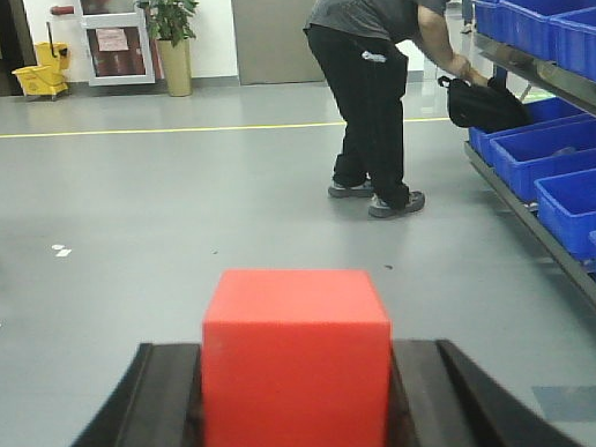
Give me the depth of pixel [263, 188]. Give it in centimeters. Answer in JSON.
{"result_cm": 295.2}

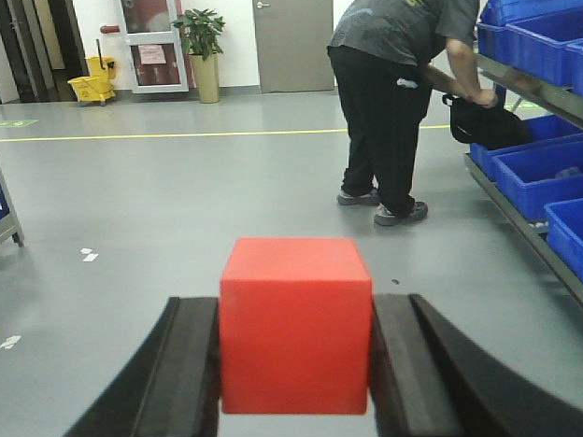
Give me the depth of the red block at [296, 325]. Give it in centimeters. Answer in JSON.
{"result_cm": 10.1}

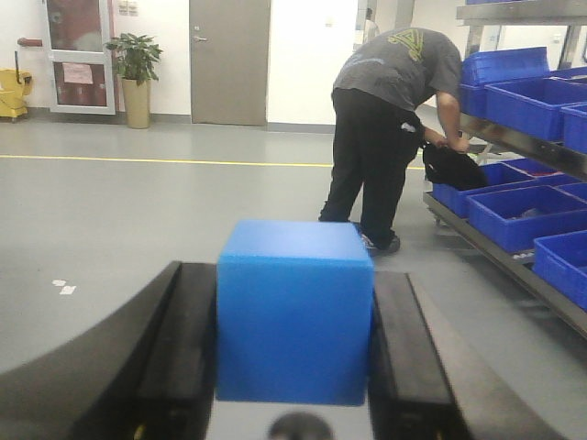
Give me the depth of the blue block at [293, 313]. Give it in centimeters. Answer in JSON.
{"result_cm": 9.7}

